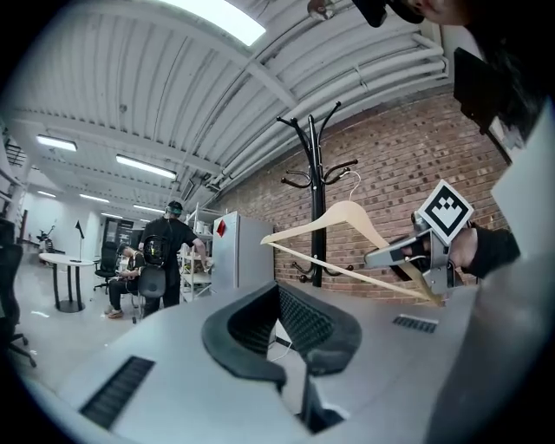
Question: From where the camera stands, is the spot at pixel (x=279, y=257) or the spot at pixel (x=269, y=212) closer?
(A) the spot at pixel (x=269, y=212) (B) the spot at pixel (x=279, y=257)
Answer: B

Question: quick q: the spot at pixel (x=302, y=106) farther from cam than the spot at pixel (x=273, y=161)?
(A) No (B) Yes
Answer: A

Question: What's the extra depth of the spot at pixel (x=198, y=215) beyond the spot at pixel (x=339, y=112)?
(A) 2.28 m (B) 1.10 m (C) 0.76 m (D) 1.58 m
Answer: B

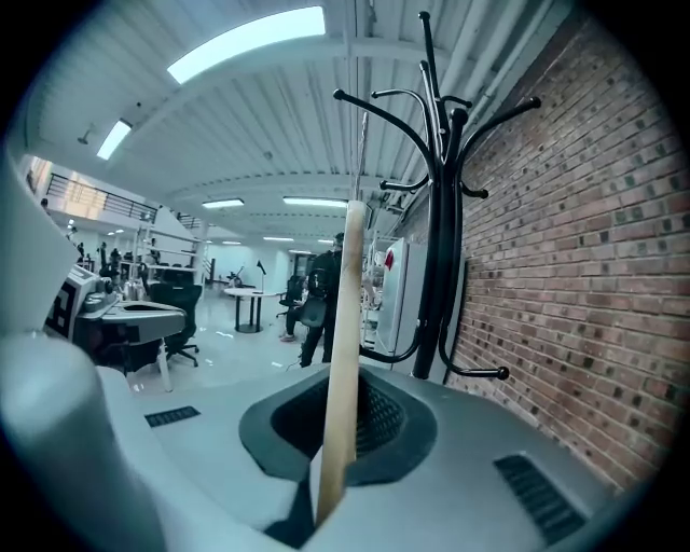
Question: From where the camera stands, is the spot at pixel (x=468, y=388) or the spot at pixel (x=248, y=180) closer?
(A) the spot at pixel (x=468, y=388) (B) the spot at pixel (x=248, y=180)
Answer: A

Question: quick q: the spot at pixel (x=309, y=165) farther from cam than the spot at pixel (x=226, y=202)?
(A) Yes (B) No
Answer: B

Question: What's the extra depth of the spot at pixel (x=279, y=151) beyond the spot at pixel (x=478, y=258)?
(A) 3.78 m (B) 7.73 m (C) 1.85 m (D) 0.91 m
Answer: D

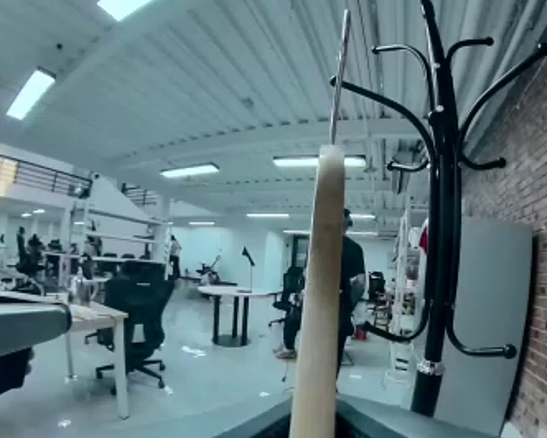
Question: From where the camera stands, is the spot at pixel (x=261, y=386) or the spot at pixel (x=523, y=298) closer?
(A) the spot at pixel (x=261, y=386) (B) the spot at pixel (x=523, y=298)
Answer: B

Question: quick q: the spot at pixel (x=355, y=83) farther from cam than the spot at pixel (x=107, y=114)?
(A) No (B) Yes
Answer: A

